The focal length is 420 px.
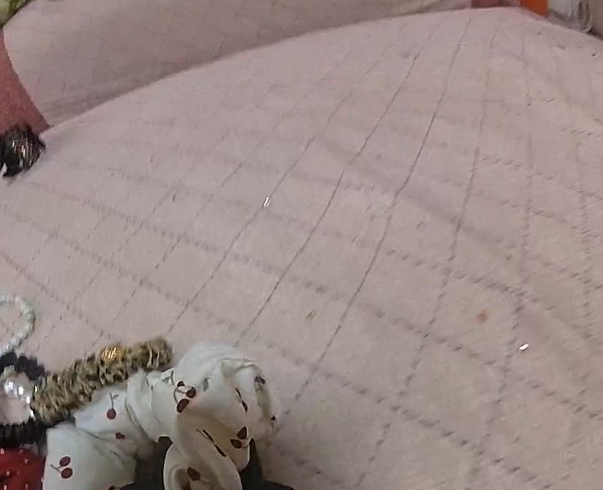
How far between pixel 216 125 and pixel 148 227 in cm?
11.5

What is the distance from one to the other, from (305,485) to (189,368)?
56 mm

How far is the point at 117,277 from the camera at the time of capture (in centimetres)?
21.1

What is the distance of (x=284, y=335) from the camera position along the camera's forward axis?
0.548ft

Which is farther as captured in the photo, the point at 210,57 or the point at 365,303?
the point at 210,57

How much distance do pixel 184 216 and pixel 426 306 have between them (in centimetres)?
14.5

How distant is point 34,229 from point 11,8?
0.397 metres

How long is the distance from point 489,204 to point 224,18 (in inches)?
16.28

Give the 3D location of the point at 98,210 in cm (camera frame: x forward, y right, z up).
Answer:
(26.2, -13.7, 2.8)

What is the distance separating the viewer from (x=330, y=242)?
0.660ft

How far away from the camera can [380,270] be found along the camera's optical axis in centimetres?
18.4

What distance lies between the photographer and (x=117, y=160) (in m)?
0.311

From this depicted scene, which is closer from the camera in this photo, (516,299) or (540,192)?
(516,299)

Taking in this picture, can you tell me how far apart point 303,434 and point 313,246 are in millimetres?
93

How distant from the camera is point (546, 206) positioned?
0.648 ft

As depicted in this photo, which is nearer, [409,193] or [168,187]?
[409,193]

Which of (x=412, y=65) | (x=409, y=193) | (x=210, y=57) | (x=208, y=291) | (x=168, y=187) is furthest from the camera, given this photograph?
(x=210, y=57)

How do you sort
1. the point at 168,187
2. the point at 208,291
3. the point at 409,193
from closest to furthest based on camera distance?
1. the point at 208,291
2. the point at 409,193
3. the point at 168,187

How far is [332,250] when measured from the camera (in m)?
0.197

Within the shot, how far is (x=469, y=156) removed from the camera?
0.772 feet

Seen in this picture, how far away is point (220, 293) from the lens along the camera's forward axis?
190 mm

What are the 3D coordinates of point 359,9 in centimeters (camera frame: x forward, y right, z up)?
(49.0, 9.5, 31.8)

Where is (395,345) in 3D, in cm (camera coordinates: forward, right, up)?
(15.6, 3.7, -3.7)
